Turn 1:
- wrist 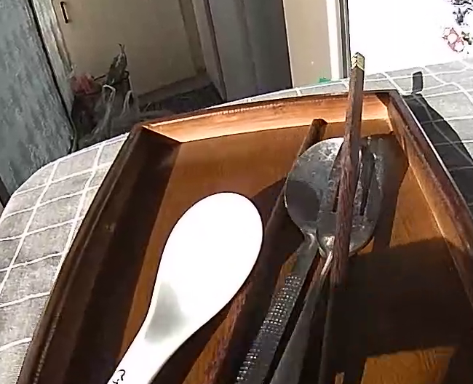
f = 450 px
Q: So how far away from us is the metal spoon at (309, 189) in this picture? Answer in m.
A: 0.209
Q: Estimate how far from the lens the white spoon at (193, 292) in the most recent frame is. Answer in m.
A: 0.165
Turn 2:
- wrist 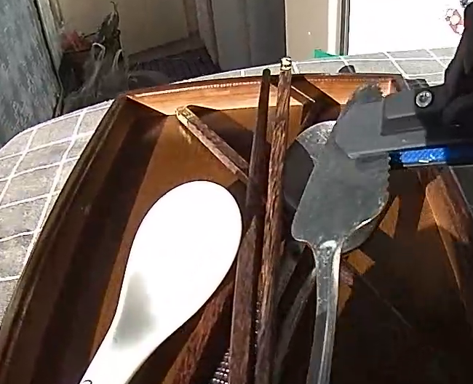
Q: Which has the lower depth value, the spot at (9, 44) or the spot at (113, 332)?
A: spot at (113, 332)
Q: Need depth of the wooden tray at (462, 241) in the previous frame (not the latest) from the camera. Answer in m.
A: 0.155
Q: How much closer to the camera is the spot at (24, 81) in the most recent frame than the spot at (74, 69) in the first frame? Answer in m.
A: 0.766
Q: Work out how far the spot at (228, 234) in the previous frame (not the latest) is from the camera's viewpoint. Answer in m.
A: 0.178
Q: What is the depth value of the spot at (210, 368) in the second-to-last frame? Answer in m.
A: 0.145
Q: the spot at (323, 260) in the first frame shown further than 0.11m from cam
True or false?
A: true
